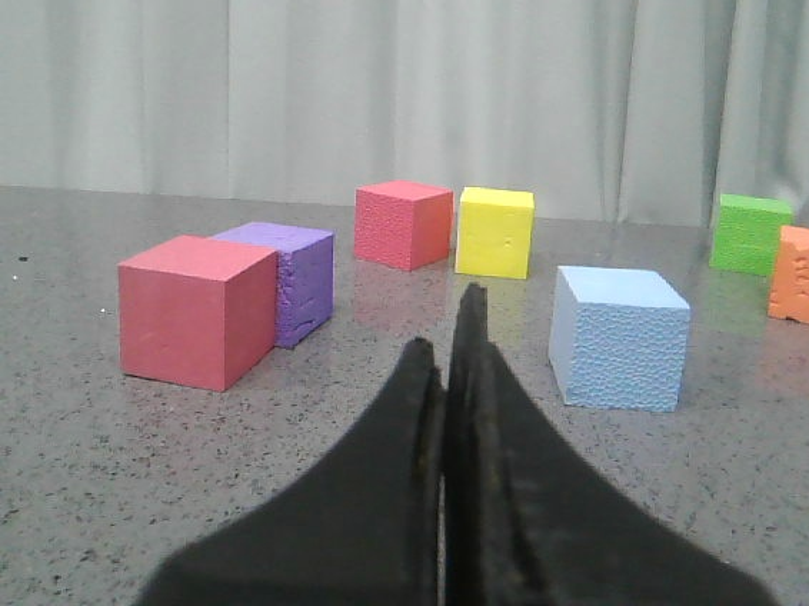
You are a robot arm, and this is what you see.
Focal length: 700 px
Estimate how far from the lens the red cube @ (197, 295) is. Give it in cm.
Looks like 35.3 centimetres.

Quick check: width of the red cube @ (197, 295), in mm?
I'd estimate 80 millimetres.

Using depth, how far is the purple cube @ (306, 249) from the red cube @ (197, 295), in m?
About 0.083 metres apart.

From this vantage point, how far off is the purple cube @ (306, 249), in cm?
Its depth is about 42.3 centimetres.

